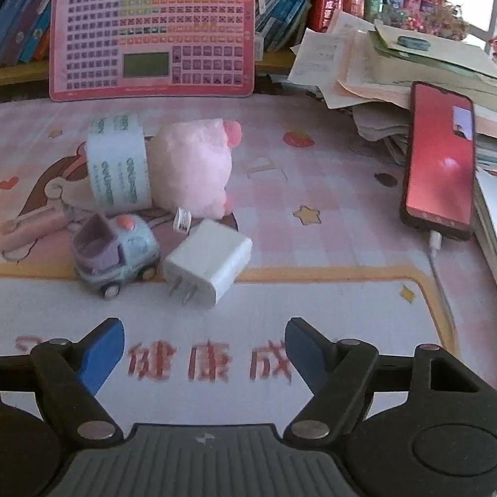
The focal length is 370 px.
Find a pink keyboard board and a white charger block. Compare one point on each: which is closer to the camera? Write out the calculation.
Pink keyboard board: pixel (164, 28), depth ≈ 46.4 cm
White charger block: pixel (205, 264), depth ≈ 23.7 cm
Comparison: 23.7 < 46.4
Answer: white charger block
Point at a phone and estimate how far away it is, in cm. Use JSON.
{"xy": [437, 200], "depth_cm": 27.7}
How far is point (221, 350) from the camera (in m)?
0.220
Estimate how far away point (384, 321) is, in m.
0.229
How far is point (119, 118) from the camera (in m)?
0.273
